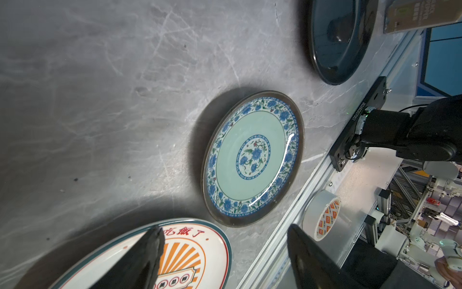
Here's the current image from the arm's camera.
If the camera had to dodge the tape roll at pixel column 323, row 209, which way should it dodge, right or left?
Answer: left
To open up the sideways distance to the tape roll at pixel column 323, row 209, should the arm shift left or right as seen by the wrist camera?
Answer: left
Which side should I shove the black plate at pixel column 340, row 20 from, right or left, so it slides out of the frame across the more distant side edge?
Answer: right
